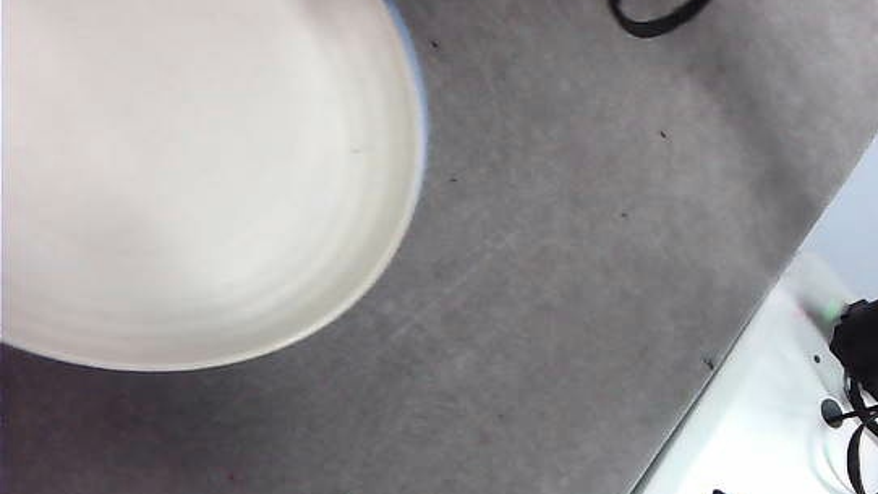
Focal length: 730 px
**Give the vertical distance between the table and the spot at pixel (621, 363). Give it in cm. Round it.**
It's 0 cm up.

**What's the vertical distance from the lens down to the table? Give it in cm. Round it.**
The camera is at 32 cm.

